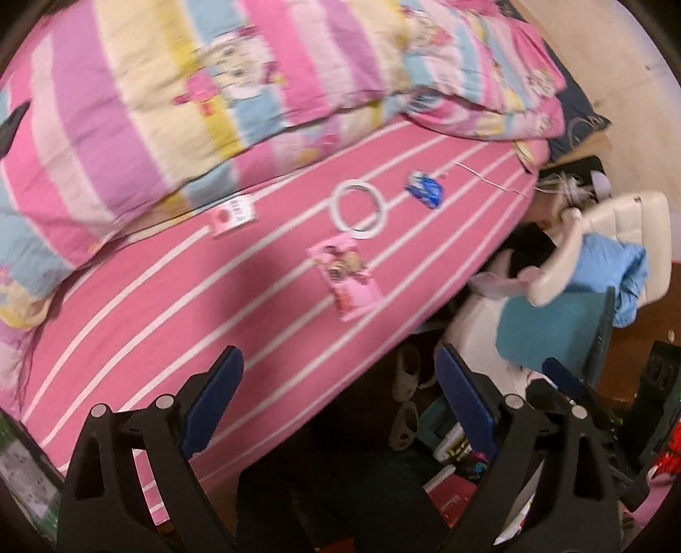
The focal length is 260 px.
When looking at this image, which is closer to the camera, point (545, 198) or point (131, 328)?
point (131, 328)

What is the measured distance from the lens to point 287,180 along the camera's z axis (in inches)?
15.32

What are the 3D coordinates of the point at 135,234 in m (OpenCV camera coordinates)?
(-0.285, -0.061, 0.284)

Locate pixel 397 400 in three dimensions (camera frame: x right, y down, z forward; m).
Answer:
(0.250, 0.527, 1.022)

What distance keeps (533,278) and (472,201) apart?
0.227 m

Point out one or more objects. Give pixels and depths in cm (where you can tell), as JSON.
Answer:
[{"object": "white tape ring", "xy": [358, 209]}, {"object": "white chair", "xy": [649, 238]}, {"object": "small pink tag", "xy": [232, 215], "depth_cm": 32.0}, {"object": "pink striped bed sheet", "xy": [170, 323], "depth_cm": 31.1}, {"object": "crumpled blue wrapper", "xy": [426, 189], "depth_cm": 46.3}, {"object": "bunched striped quilt", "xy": [192, 85], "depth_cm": 20.1}]

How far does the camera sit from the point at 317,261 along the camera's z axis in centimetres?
39.2

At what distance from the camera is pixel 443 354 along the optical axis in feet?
0.336

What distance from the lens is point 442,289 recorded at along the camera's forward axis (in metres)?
0.492

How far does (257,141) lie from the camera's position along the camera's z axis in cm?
28.4

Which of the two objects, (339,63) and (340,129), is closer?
(339,63)

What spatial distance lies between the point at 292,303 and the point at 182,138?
271 mm

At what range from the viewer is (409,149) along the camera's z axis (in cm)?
48.3

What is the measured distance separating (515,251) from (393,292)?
47.4 centimetres

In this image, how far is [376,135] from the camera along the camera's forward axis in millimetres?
456

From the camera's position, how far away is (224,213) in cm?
31.5

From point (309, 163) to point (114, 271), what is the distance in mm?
343

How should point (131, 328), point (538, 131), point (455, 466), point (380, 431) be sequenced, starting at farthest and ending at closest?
1. point (380, 431)
2. point (455, 466)
3. point (538, 131)
4. point (131, 328)
